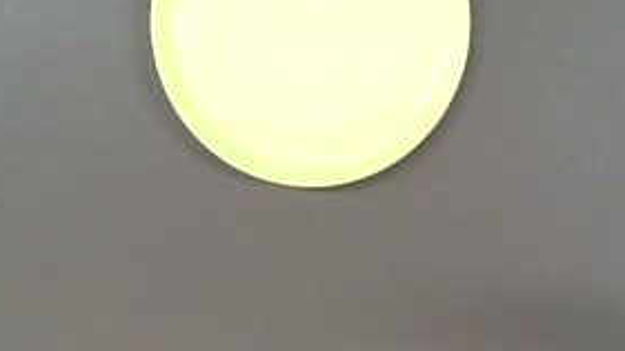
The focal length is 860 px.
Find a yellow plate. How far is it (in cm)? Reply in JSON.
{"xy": [310, 18], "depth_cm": 50.8}
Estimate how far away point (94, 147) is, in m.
0.532
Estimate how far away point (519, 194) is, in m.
0.539
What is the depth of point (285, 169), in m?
0.525
